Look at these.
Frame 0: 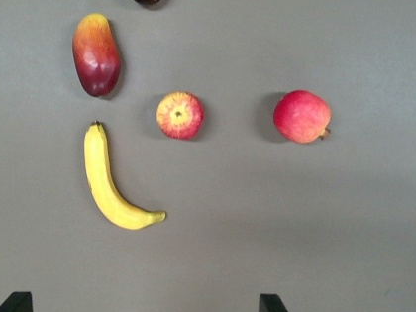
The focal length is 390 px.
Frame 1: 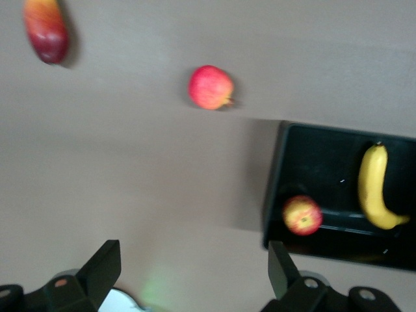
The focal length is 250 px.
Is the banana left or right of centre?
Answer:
right
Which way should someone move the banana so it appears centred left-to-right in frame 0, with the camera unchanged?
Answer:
right
